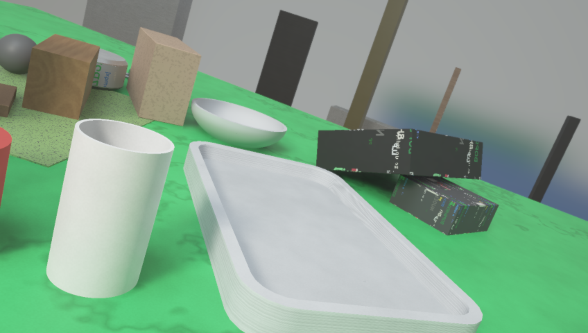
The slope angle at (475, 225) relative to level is 90°.
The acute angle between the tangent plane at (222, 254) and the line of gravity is 0°.
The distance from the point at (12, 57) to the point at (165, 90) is 0.15 m.
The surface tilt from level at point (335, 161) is 90°.
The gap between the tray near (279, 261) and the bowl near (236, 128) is 0.06 m.
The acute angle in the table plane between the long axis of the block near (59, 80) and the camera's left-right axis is 72°.
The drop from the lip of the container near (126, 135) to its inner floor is 0.06 m.
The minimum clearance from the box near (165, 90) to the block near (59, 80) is 0.04 m.
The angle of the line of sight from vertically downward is 76°.
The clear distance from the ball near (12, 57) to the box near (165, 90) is 0.09 m.
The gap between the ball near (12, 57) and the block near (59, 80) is 0.01 m.
